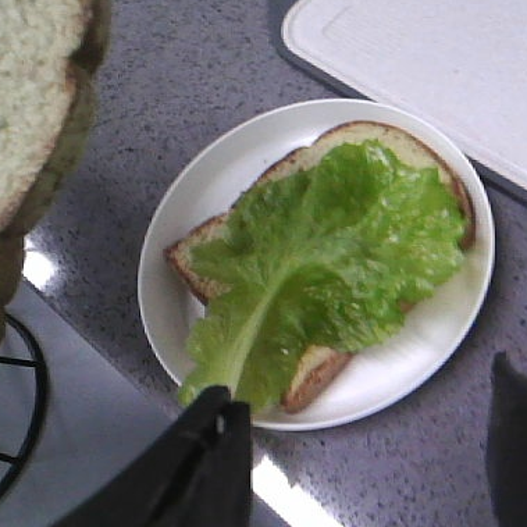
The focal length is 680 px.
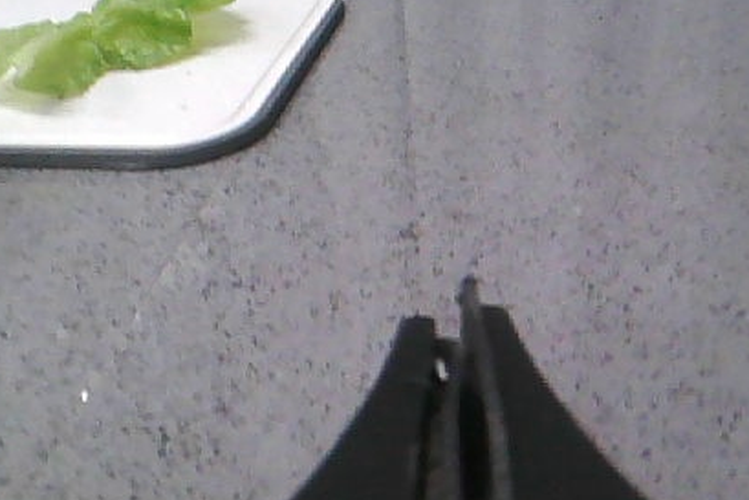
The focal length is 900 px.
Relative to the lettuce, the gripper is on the right.
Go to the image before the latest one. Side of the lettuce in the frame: right.
